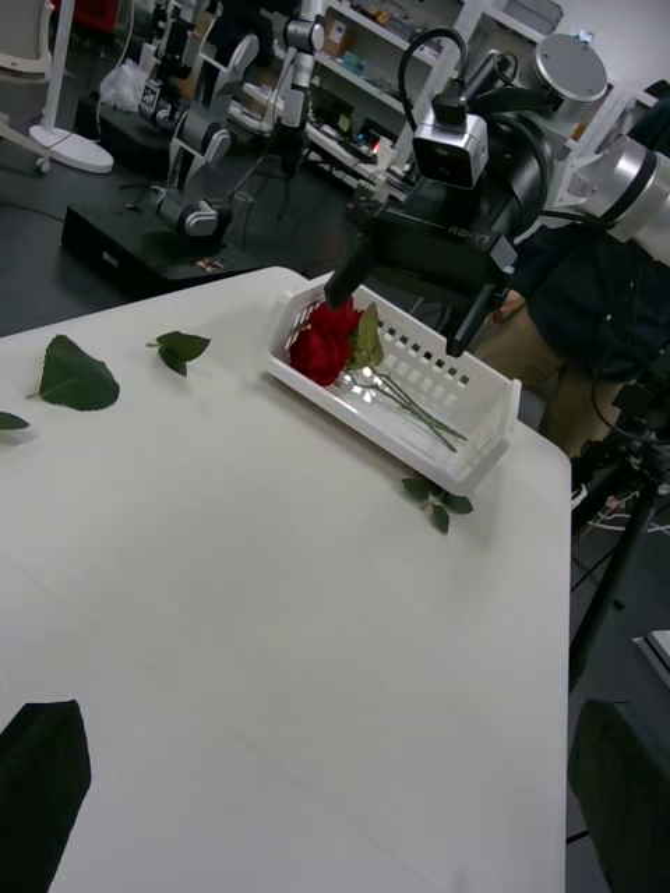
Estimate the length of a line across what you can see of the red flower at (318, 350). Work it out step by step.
Actual size ≈ 8.2 cm
Edge pixels: (298, 338), (344, 367)
Size in pixels = √((344 − 298)² + (367 − 338)²) = 54 px
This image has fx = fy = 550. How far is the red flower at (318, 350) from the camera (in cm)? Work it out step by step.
Distance = focal length × actual size ÷ size in pixels = 550 × 8.2 ÷ 54 = 83.5 cm
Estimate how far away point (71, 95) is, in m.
3.866
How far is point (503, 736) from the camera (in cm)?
50.3
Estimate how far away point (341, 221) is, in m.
4.662
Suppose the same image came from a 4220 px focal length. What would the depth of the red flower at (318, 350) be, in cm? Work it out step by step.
Distance = focal length × actual size ÷ size in pixels = 4220 × 8.2 ÷ 54 = 640.8 cm
